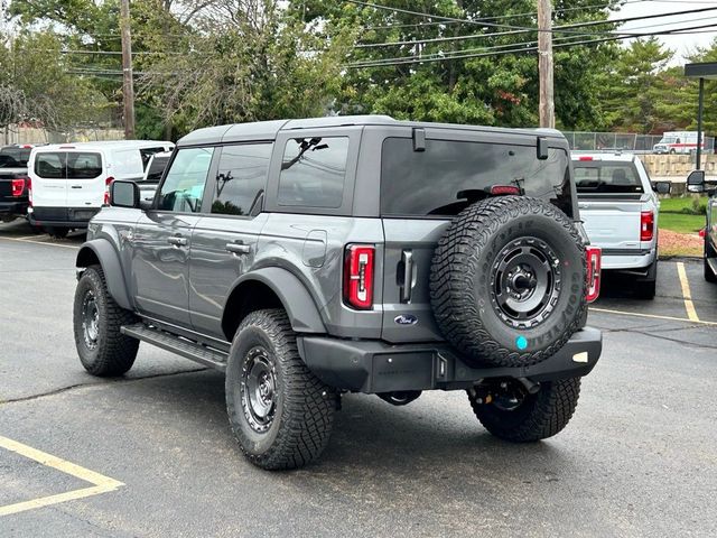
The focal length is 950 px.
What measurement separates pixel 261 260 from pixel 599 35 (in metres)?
31.8

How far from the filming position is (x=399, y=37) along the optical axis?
3838 cm

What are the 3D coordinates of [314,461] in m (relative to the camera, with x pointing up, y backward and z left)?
(-1.10, -5.45, 0.25)

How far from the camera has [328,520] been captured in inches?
182

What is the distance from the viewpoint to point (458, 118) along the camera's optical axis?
36.0 m

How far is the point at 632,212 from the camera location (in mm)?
12273

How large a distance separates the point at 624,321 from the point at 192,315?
21.0 feet

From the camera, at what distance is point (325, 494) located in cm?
500

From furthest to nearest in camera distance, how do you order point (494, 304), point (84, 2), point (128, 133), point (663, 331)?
point (84, 2) → point (128, 133) → point (663, 331) → point (494, 304)

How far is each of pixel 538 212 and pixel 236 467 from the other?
2.22m

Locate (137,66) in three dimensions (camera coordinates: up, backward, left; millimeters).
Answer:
(8795, -41281, 9624)

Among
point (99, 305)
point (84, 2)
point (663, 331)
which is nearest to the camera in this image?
point (99, 305)

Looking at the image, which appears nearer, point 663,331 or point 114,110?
point 663,331

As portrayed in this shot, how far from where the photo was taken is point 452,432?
20.6 feet

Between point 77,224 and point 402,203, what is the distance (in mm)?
15707

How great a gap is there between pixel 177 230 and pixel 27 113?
79.6 feet

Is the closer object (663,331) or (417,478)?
(417,478)

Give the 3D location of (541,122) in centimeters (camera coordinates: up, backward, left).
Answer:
(295, -1912, -369)

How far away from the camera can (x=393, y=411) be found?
6754mm

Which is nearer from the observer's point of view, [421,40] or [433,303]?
[433,303]

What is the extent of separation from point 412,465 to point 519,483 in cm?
64

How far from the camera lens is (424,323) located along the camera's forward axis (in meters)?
4.93

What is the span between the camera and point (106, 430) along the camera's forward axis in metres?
6.14
